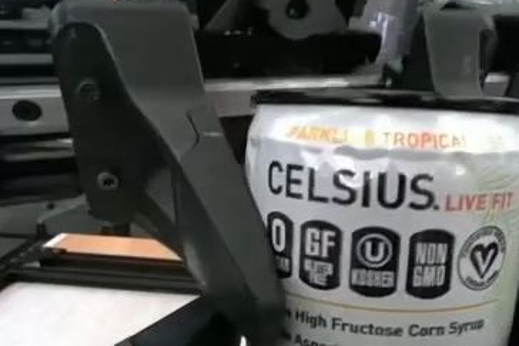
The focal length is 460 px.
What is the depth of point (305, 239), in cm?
7.5
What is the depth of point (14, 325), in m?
0.57
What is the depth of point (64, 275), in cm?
67.1
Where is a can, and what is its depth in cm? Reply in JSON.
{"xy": [391, 173], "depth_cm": 6.8}
